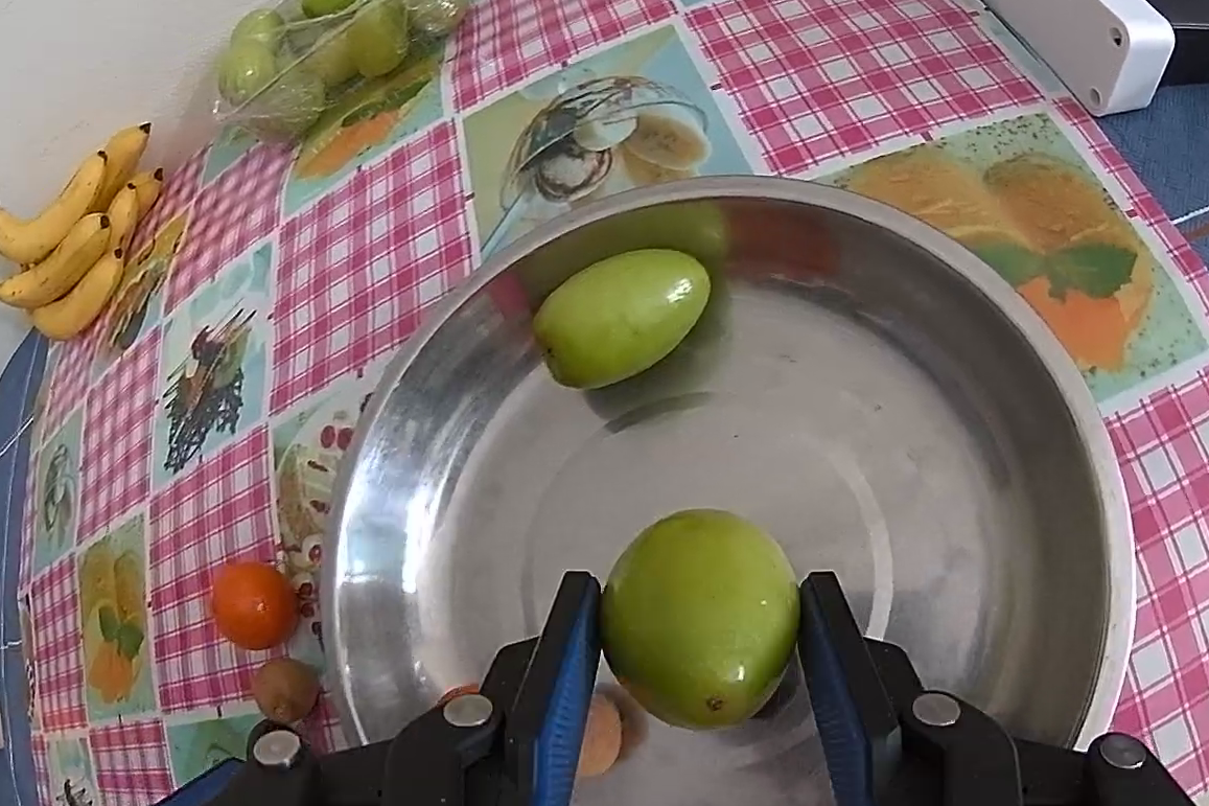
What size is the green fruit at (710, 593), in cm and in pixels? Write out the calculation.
Real size: about 3.9 cm
Endpoints: (651, 713), (747, 521)
Size in pixels = sqrt((747 - 651)^2 + (713 - 521)^2) = 215 px
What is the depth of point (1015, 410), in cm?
16.2
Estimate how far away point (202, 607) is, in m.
0.24
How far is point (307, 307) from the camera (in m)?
0.27
